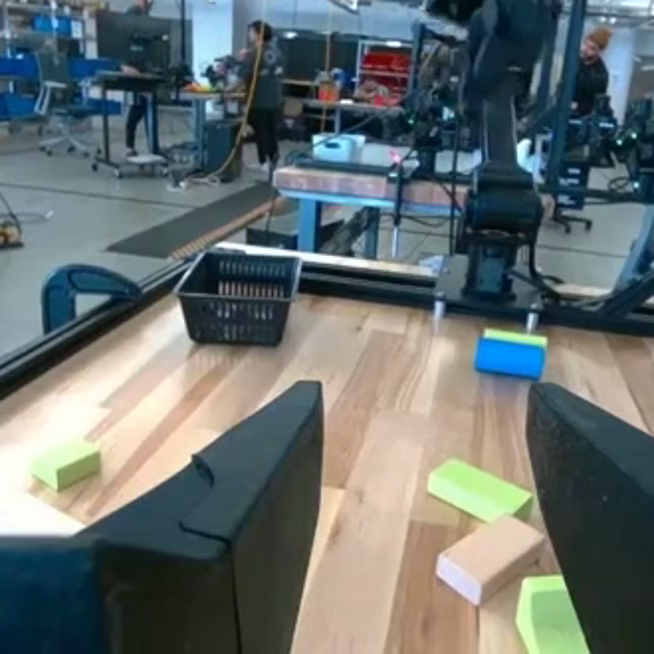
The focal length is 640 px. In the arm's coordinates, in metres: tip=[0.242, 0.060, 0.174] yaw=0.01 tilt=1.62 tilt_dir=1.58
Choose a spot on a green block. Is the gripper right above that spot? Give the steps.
Green block: pixel (464, 486)
Going straight down, the gripper lands: below the image
Error right in the image ≈ 0.058 m
Error up in the image ≈ 0.262 m
Image right, in the arm's axes = (cos(yaw), sin(yaw)) = (cos(0.01), sin(0.01)) = (1.000, 0.010)
Image up, in the arm's axes = (-sin(yaw), cos(yaw)) = (-0.010, 1.000)
Move = error right * image right + error up * image up = 0.058 * (1.000, 0.010) + 0.262 * (-0.010, 1.000) = (0.055, 0.263) m
Goal = tip + move = (0.242, 0.060) + (0.055, 0.263) = (0.297, 0.323) m
Distance to move = sqrt(0.055^2 + 0.263^2) = 0.269 m
Lined up (within 0.02 m)? 0.269 >= 0.02, so no
